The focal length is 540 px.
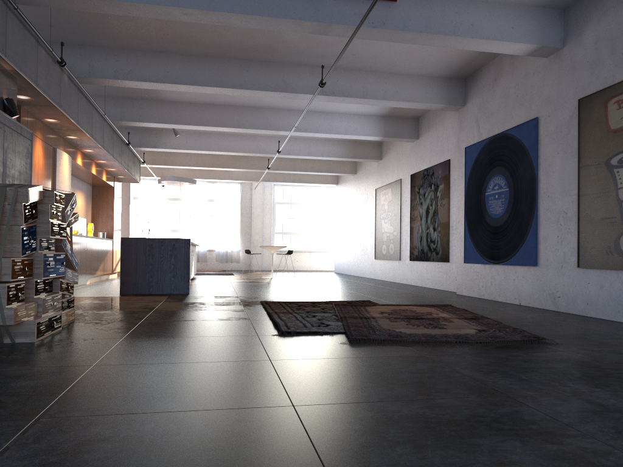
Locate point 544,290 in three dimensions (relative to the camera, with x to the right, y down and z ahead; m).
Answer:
(2.89, 0.62, 7.41)

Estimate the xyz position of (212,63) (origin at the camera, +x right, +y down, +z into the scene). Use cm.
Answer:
(-203, -302, 894)

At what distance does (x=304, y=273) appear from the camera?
19.5m

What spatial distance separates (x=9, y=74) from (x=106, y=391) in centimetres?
488

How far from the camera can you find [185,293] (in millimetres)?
9347

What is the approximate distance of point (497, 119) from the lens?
8726 mm

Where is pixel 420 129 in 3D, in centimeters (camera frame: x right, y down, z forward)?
(202, -273, 1265)

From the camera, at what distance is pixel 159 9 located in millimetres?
6106

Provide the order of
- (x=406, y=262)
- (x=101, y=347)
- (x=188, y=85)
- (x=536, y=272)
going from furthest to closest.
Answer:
(x=406, y=262) → (x=188, y=85) → (x=536, y=272) → (x=101, y=347)

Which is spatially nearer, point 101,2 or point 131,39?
point 101,2

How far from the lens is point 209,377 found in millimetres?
3085

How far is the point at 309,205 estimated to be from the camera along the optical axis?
24049 mm

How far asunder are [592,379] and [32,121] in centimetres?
805

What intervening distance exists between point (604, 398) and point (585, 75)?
5.17 metres

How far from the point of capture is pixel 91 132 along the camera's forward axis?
31.1 feet

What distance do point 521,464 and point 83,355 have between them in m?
2.99

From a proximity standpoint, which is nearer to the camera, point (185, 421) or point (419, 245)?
point (185, 421)

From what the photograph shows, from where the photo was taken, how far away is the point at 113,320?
18.3ft

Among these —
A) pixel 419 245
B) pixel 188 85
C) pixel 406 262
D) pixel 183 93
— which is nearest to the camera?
pixel 188 85

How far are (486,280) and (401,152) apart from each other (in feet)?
19.0

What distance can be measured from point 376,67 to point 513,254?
3966 mm

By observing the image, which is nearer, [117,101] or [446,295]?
[446,295]

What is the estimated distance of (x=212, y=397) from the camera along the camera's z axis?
2657 millimetres
